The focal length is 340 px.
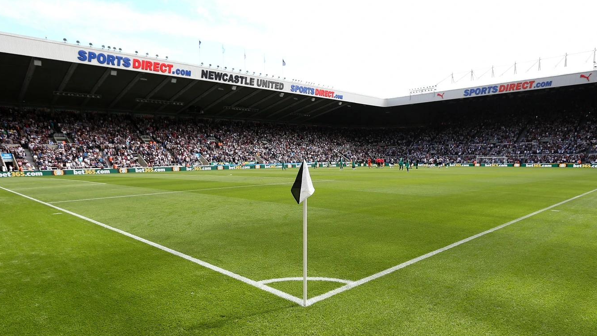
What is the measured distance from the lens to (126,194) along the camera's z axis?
1574 centimetres

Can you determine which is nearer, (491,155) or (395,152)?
(491,155)

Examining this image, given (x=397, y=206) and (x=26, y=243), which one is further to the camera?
(x=397, y=206)

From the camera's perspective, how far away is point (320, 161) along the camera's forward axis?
63801mm

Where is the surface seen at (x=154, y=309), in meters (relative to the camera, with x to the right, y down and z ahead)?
(-1.65, 1.62, 3.90)

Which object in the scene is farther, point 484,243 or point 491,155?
point 491,155

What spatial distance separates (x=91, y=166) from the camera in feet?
132

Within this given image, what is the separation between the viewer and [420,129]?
248ft

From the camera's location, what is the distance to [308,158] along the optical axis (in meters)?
65.1

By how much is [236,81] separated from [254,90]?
5111 mm

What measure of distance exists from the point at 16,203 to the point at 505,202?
18136mm

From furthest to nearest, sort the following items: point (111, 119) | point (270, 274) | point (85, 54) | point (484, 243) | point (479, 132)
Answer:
point (479, 132) > point (111, 119) > point (85, 54) > point (484, 243) > point (270, 274)

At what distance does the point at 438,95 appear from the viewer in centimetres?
5883

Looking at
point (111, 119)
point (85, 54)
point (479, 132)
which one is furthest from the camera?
point (479, 132)

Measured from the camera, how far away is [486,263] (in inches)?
216

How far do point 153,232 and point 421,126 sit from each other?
7611 centimetres

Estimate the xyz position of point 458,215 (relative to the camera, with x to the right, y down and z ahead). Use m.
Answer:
(4.63, 1.38, 9.65)

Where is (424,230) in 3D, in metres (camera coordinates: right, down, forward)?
(2.93, 1.45, 7.80)

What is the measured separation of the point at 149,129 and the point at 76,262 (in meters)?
51.6

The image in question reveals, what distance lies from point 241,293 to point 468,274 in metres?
3.31

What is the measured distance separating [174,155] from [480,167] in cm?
4703

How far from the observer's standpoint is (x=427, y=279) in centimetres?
474

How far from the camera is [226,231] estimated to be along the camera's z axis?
26.2ft
